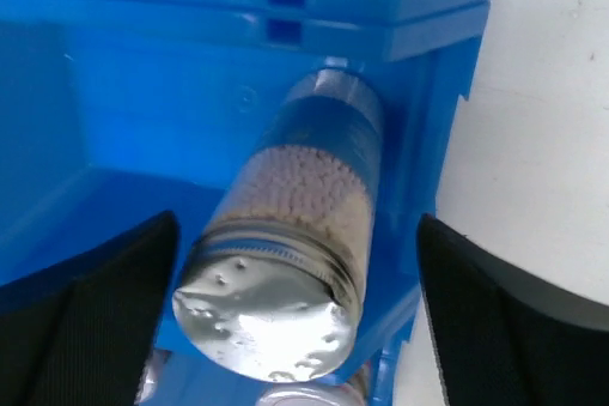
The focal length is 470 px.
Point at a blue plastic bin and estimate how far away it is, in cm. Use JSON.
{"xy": [78, 55], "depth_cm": 27.7}
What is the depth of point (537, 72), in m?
0.24
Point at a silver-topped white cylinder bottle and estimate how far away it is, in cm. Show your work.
Pixel: (293, 200)
Edge pixels: (224, 197), (368, 252)
Span in pixels = √((368 - 224)² + (252 - 197)²) = 154 px
Actual span ≈ 5.1 cm
Depth = focal length × actual span / span in pixels = 470 × 5.1 / 154 = 15.6 cm
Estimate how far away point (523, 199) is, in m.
0.28
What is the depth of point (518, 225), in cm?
28.5
